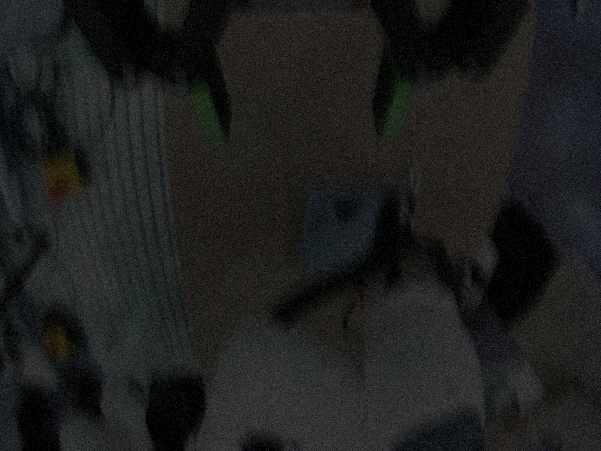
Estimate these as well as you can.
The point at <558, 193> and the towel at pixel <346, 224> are 1.893 meters apart.
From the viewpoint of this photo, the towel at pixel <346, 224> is 0.563 meters away.
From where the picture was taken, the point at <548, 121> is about 1.465 meters away.
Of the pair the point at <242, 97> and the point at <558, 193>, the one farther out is the point at <558, 193>.
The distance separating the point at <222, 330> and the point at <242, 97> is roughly 0.448 meters.
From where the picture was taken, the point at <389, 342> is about 0.232 meters away.
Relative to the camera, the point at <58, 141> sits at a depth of 0.531 meters.
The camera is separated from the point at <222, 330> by 0.648 meters.
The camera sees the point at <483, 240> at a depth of 0.624 meters.
